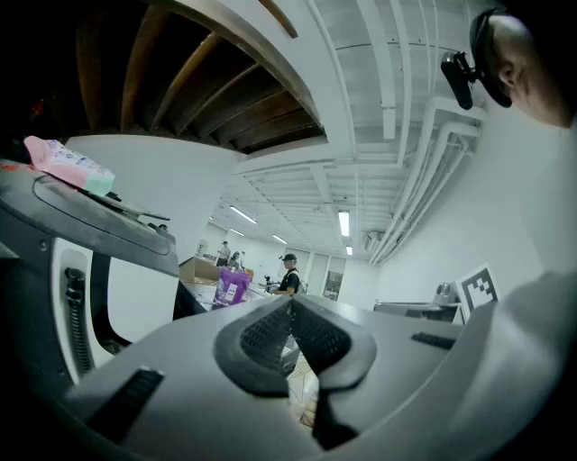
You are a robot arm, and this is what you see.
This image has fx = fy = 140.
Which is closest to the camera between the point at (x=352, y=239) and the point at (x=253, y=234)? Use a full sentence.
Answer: In this photo, of the point at (x=352, y=239) and the point at (x=253, y=234), the one closer to the camera is the point at (x=352, y=239).
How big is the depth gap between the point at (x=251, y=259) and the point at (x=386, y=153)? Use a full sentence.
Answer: The depth of the point at (x=251, y=259) exceeds that of the point at (x=386, y=153) by 3.88 m.
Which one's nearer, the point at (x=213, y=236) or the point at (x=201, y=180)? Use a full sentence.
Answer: When the point at (x=213, y=236) and the point at (x=201, y=180) are compared by distance to the camera, the closer is the point at (x=201, y=180).
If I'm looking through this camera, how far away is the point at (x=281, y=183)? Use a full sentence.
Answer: Seen from the camera, the point at (x=281, y=183) lies at a depth of 2.54 m.
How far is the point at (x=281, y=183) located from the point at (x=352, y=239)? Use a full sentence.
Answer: The point at (x=352, y=239) lies at a distance from the point at (x=281, y=183) of about 2.73 m.
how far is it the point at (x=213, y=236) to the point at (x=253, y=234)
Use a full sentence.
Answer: Measured point to point, the point at (x=213, y=236) and the point at (x=253, y=234) are 1.55 m apart.
